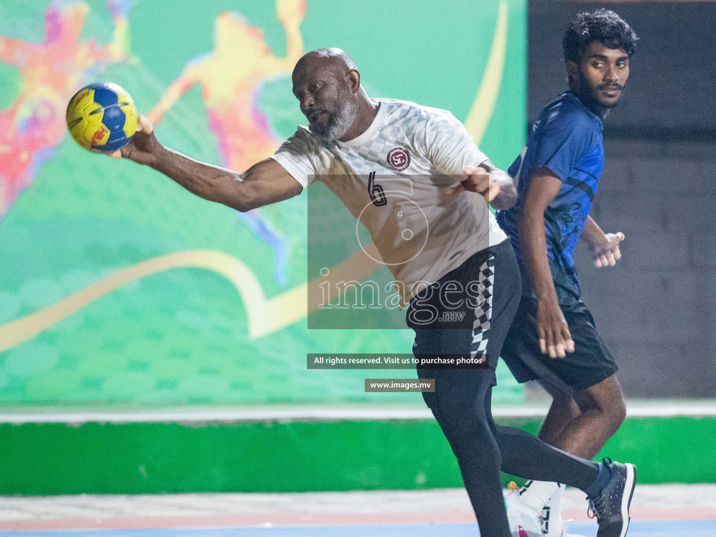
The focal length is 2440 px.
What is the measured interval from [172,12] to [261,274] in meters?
1.91

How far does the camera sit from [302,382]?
1652 centimetres

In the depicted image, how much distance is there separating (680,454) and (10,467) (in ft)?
13.0

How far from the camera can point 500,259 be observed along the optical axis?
7.76m

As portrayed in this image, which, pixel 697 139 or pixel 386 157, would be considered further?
pixel 697 139

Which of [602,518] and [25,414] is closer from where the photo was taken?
[602,518]

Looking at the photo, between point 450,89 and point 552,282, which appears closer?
point 552,282

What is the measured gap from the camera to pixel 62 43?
1642cm

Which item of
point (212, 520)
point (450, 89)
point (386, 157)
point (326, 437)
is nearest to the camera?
point (386, 157)

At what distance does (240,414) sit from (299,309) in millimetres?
2495

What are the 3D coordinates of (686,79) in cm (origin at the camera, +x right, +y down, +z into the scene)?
(254, -146, 1891)

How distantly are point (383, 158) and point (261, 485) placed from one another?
6426 millimetres

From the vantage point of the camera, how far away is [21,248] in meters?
16.1

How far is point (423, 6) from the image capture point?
674 inches

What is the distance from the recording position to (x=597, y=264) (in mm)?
9346

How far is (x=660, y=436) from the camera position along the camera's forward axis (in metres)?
14.4

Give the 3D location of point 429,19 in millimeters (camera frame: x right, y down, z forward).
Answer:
(503, -1744, 17114)

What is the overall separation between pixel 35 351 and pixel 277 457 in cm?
272

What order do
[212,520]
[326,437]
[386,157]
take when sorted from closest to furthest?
[386,157]
[212,520]
[326,437]

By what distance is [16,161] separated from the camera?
1622 cm

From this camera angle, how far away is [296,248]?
54.4ft

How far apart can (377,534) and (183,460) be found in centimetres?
328

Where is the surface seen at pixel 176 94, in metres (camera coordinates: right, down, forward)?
(-1.23, -1.18, 16.59)
